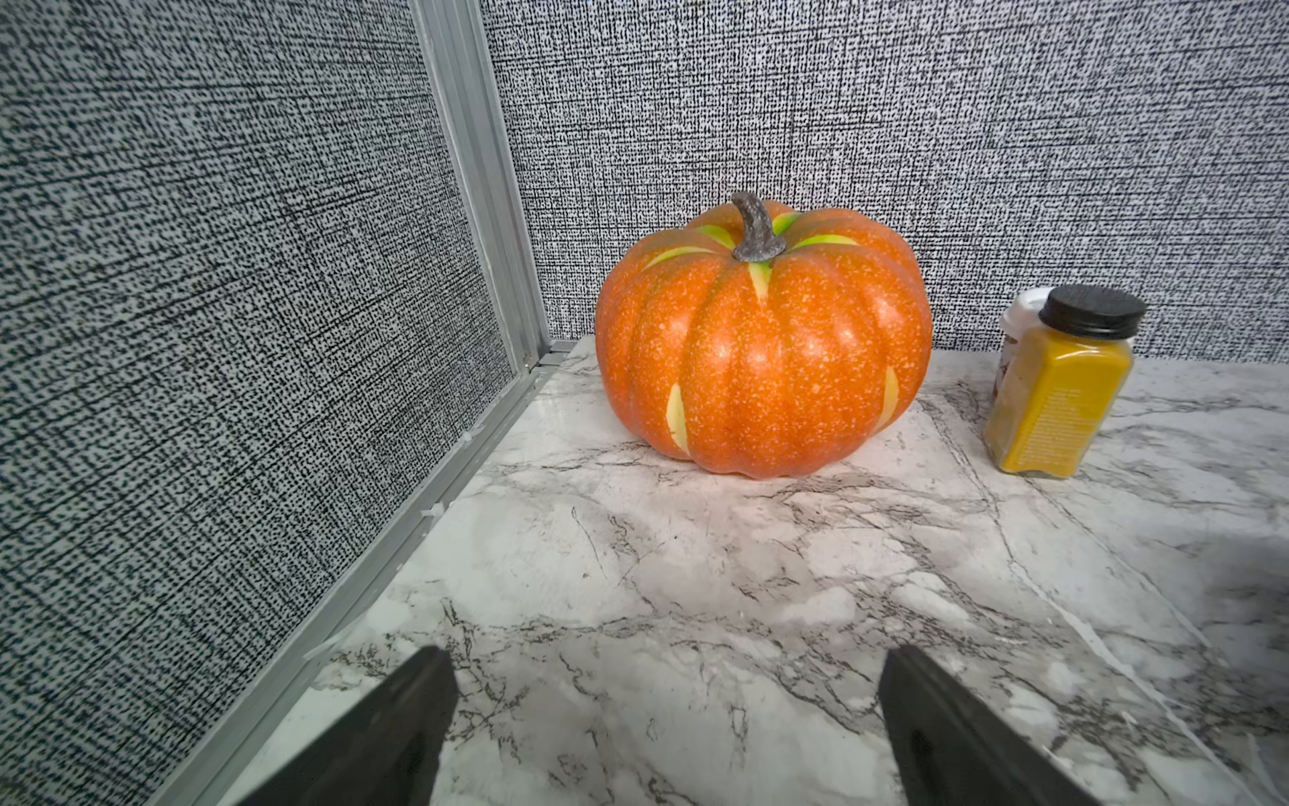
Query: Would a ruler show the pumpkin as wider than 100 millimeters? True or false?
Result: true
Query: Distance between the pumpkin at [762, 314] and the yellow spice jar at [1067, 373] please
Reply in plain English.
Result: ~172 millimeters
